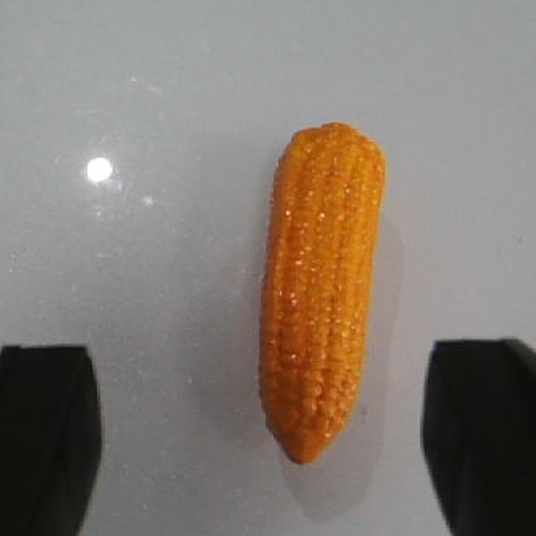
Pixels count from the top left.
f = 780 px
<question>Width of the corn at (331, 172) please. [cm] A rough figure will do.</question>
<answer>Around 4 centimetres, I'd say.</answer>
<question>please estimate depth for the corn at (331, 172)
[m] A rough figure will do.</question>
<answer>The camera is 0.31 metres from the corn at (331, 172).</answer>
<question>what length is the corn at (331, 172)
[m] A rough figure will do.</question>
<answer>Estimated 0.13 metres.</answer>
